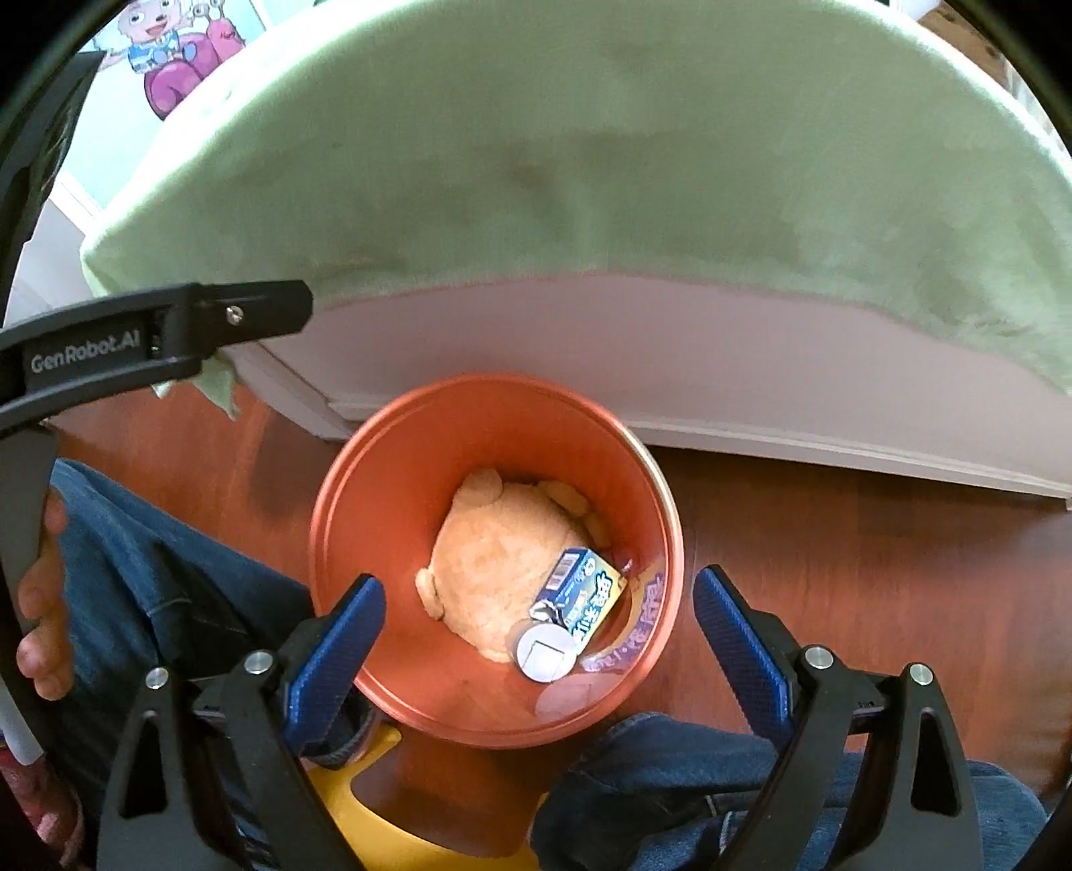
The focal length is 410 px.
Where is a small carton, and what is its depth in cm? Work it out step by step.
Position in the image: (582, 587)
Endpoints: (548, 576), (605, 615)
Apparent size = √((605 − 548)² + (615 − 576)²) = 69 px
True size ≈ 6.4 cm
Depth = focal length × true size / apparent size = 410 × 6.4 / 69 = 38.0 cm
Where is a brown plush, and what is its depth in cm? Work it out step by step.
Position in the image: (504, 537)
Endpoints: (450, 509), (541, 585)
Apparent size = √((541 − 450)² + (585 − 509)²) = 119 px
True size ≈ 11.3 cm
Depth = focal length × true size / apparent size = 410 × 11.3 / 119 = 38.9 cm
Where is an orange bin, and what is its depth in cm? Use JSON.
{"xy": [388, 488], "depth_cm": 32.3}
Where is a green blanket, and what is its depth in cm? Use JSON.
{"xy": [348, 179], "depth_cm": 14.4}
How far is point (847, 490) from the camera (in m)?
0.453
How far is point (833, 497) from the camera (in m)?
0.454
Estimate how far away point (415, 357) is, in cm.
34.3
